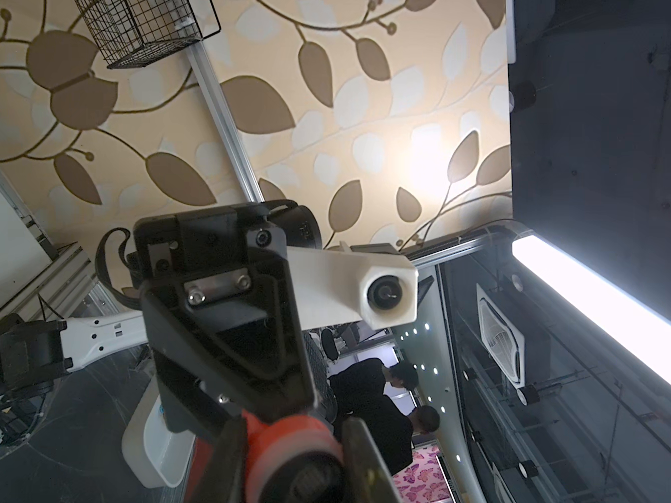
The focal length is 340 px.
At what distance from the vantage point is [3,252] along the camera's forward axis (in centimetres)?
49.1

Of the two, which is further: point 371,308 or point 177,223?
point 371,308

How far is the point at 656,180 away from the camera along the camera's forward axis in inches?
100.79

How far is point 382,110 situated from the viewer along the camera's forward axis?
640 millimetres

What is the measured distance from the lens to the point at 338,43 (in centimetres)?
58.0

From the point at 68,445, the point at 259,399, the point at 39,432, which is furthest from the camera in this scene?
the point at 68,445

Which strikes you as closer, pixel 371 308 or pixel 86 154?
pixel 371 308

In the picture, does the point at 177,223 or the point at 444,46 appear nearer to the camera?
the point at 177,223

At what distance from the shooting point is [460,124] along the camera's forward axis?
0.676m

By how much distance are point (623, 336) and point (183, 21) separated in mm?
782

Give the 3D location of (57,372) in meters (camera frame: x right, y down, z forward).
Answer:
(-0.352, 0.143, 0.384)

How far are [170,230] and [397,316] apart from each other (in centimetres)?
13.3

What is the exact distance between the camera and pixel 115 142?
59.3 cm

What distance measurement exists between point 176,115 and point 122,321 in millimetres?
364

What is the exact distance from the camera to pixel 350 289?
0.648 ft

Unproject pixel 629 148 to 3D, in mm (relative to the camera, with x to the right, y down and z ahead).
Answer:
(2045, -681, 2635)

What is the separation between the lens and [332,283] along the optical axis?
20.0cm

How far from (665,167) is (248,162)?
9.791 ft

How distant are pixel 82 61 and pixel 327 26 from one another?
0.428m

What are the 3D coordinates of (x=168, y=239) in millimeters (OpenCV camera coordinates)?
(-79, -5, 149)

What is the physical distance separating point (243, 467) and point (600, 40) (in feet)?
10.988

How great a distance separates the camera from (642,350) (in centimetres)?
49.9

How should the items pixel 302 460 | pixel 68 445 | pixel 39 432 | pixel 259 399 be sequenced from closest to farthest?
pixel 302 460, pixel 259 399, pixel 39 432, pixel 68 445
